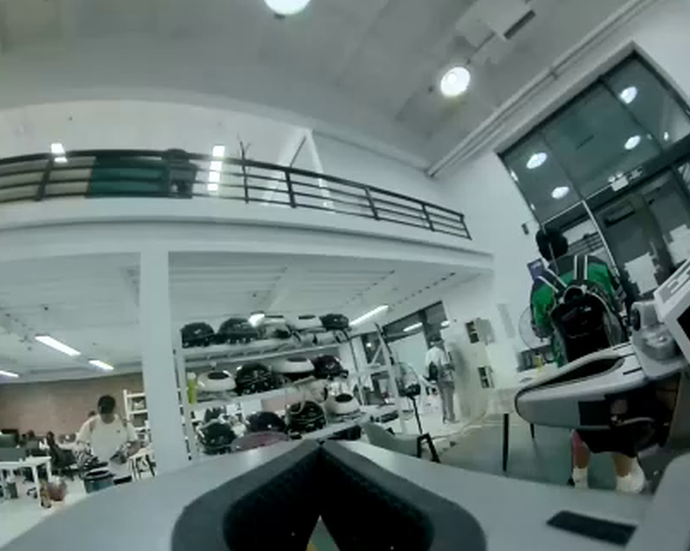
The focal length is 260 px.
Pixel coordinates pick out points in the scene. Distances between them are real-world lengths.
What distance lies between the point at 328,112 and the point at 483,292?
4.285 metres

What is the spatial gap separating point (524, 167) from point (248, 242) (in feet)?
17.298

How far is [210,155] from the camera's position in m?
2.603

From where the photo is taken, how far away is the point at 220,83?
3.041m

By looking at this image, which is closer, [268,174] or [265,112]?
[268,174]

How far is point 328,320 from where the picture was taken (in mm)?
2482

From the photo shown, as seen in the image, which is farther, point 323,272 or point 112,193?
point 323,272

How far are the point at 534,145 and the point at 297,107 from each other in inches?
172.51

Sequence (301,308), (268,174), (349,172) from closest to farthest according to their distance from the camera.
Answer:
(268,174), (349,172), (301,308)

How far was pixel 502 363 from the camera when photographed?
4172mm

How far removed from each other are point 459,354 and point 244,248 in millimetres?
4413

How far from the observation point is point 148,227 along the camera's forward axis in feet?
5.779

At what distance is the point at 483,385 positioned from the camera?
4.244 meters

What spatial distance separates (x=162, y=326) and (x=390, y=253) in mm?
2531

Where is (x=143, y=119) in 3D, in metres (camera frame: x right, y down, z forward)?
(-2.928, -2.498, 3.023)

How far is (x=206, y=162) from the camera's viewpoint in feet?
8.489

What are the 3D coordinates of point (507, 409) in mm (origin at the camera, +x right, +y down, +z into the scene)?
(1284, 986, 1696)

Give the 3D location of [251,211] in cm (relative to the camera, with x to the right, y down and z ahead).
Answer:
(-82.8, -58.9, 224.3)

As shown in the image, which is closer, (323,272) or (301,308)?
(323,272)

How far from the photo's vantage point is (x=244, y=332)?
1.896 m

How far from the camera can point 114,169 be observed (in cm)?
196.1

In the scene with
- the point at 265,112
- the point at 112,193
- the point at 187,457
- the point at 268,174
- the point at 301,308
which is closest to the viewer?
the point at 187,457

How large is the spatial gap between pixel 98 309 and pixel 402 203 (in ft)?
15.597
